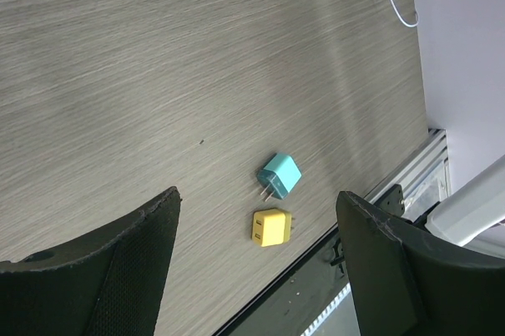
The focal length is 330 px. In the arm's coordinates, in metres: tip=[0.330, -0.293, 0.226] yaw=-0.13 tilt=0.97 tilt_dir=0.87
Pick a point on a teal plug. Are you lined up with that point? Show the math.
Teal plug: at (279, 176)
Spot straight below the gripper: (125, 151)
Gap right in the image ~ 0.171 m
Gap up in the image ~ -0.039 m
Image right, in the arm's axes = (cos(yaw), sin(yaw)) = (cos(-0.13), sin(-0.13)) = (0.992, -0.130)
Image up, in the arm's axes = (-sin(yaw), cos(yaw)) = (0.130, 0.992)
Move = gap right * image right + gap up * image up = 0.171 * (0.992, -0.130) + (-0.039) * (0.130, 0.992) = (0.165, -0.061) m
Goal = tip + move = (0.330, -0.293) + (0.165, -0.061) = (0.495, -0.354) m
Distance to move = sqrt(0.165**2 + (-0.061)**2) = 0.176 m
Lined up (within 0.02 m)? 0.176 >= 0.02, so no
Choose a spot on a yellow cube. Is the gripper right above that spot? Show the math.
Yellow cube: at (271, 223)
Spot straight below the gripper: (125, 151)
Gap right in the image ~ 0.163 m
Gap up in the image ~ -0.099 m
Image right, in the arm's axes = (cos(yaw), sin(yaw)) = (cos(-0.13), sin(-0.13)) = (0.992, -0.130)
Image up, in the arm's axes = (-sin(yaw), cos(yaw)) = (0.130, 0.992)
Move = gap right * image right + gap up * image up = 0.163 * (0.992, -0.130) + (-0.099) * (0.130, 0.992) = (0.149, -0.119) m
Goal = tip + move = (0.330, -0.293) + (0.149, -0.119) = (0.479, -0.412) m
Distance to move = sqrt(0.149**2 + (-0.119)**2) = 0.191 m
Lined up (within 0.02 m)? 0.191 >= 0.02, so no
